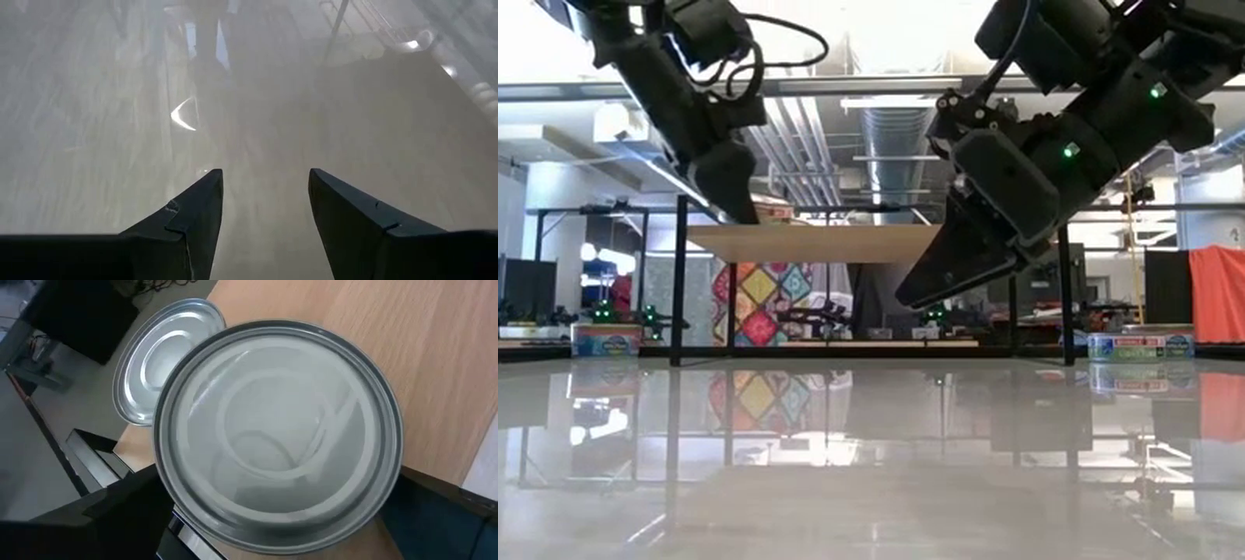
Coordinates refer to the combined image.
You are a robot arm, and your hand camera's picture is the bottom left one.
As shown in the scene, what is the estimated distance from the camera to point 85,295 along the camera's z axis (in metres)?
1.95

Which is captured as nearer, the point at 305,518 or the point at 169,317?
the point at 305,518

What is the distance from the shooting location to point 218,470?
8.2cm

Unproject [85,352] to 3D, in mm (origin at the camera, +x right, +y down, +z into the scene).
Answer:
(-1383, -590, 2089)

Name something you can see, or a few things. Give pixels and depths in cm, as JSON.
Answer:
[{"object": "silver-topped tin", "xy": [277, 428], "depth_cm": 8.5}]

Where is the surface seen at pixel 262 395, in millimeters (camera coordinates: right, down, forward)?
(4, -9, 87)

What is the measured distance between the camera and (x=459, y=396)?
0.10 metres

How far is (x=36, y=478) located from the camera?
1998mm

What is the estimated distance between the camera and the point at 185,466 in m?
0.08

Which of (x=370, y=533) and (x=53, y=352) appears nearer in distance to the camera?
(x=370, y=533)

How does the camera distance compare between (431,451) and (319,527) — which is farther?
(431,451)

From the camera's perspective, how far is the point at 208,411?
0.09 meters

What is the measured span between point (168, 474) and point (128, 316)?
2.59m

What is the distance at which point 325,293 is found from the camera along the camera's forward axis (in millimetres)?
150

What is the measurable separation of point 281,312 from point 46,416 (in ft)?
9.54

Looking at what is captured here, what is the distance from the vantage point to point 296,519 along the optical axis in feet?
0.25

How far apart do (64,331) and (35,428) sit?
1.00 metres

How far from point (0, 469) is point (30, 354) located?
3.611 ft
